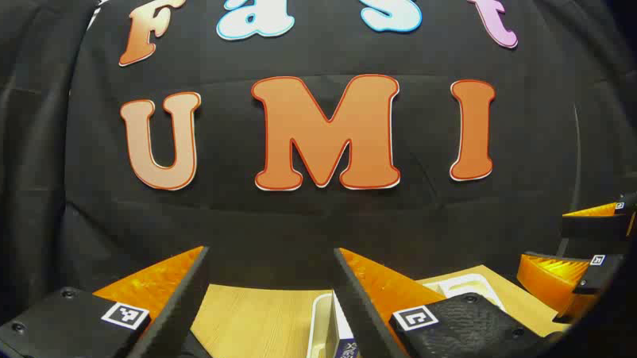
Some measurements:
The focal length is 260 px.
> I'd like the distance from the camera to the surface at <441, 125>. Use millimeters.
approximately 631 millimeters
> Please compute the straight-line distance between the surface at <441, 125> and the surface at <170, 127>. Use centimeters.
approximately 79.0 centimeters
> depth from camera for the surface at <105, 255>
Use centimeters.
approximately 74.2 centimeters
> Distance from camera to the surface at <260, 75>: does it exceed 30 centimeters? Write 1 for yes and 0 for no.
1
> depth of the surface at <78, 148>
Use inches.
approximately 26.4 inches
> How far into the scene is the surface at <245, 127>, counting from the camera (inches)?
approximately 25.4 inches
